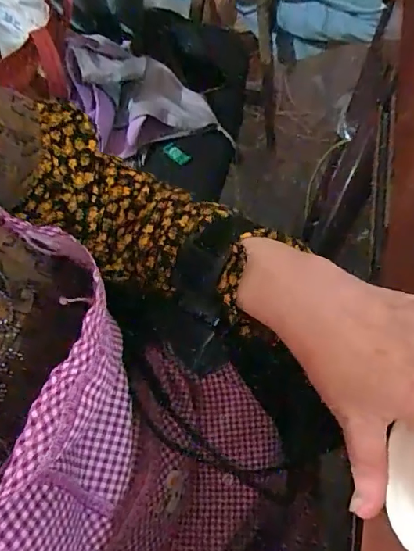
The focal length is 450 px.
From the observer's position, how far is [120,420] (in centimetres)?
32.2

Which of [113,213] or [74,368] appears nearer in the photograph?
[74,368]

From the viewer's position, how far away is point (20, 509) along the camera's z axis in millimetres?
225

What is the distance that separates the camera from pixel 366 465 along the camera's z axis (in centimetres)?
23.6

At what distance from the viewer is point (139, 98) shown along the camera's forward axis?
2.342 ft

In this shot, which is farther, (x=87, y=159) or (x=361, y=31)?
(x=361, y=31)

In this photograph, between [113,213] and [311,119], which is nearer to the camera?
[113,213]

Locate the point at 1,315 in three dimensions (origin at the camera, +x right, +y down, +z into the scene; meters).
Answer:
(-0.109, 0.021, 0.235)

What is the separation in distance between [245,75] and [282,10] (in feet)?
0.835

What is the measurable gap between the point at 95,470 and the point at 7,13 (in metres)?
0.640

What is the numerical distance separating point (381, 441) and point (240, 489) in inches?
10.09

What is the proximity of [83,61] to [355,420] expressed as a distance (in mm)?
619

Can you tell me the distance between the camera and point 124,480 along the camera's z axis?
0.316 metres

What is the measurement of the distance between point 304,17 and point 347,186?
1.283 ft

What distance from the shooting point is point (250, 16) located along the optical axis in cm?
103.3

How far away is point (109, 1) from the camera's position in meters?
0.937

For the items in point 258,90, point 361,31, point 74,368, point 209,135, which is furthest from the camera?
point 258,90

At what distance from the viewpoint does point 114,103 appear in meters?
0.719

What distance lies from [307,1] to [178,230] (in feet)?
2.742

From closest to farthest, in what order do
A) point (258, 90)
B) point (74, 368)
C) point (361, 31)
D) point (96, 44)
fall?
point (74, 368) → point (96, 44) → point (361, 31) → point (258, 90)

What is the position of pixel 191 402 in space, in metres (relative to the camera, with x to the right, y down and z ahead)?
(-0.016, 0.131, 0.457)

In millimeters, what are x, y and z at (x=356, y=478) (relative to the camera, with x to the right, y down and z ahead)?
(81, 110, 238)

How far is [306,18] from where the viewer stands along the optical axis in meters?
0.965
